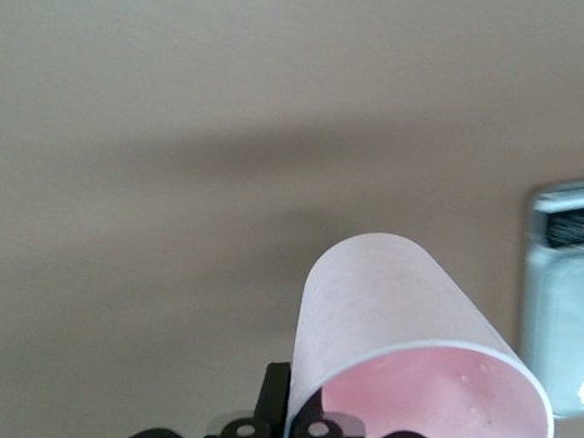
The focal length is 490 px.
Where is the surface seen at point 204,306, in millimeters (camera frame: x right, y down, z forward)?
(-62, 62, 357)

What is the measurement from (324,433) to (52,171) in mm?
262

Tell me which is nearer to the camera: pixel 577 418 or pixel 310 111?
pixel 310 111

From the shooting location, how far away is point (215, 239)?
13.42 inches

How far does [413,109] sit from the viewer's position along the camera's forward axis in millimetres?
329

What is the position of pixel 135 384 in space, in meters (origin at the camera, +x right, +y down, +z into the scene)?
(-0.115, 0.122, 0.370)

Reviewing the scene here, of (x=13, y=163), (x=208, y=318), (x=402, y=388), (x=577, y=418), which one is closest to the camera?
(x=402, y=388)

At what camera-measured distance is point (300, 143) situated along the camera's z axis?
32.7 centimetres

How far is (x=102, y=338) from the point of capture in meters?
0.35

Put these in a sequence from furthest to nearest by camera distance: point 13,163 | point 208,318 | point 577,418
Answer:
1. point 577,418
2. point 208,318
3. point 13,163

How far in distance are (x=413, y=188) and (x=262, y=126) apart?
0.382 ft

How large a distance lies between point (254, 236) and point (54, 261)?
131mm

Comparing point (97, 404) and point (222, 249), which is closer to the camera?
point (222, 249)

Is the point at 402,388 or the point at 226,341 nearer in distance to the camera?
the point at 402,388

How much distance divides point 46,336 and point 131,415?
3.50 inches

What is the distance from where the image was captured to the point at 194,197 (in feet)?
1.08

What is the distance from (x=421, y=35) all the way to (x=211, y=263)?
209mm

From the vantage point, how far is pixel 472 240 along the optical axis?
369 millimetres

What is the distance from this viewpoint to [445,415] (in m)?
0.17

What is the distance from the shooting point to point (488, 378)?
157 millimetres

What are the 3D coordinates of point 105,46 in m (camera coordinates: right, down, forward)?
(-0.110, -0.102, 0.292)

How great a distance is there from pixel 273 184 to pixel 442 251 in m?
0.14

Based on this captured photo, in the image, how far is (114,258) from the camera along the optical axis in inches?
13.22
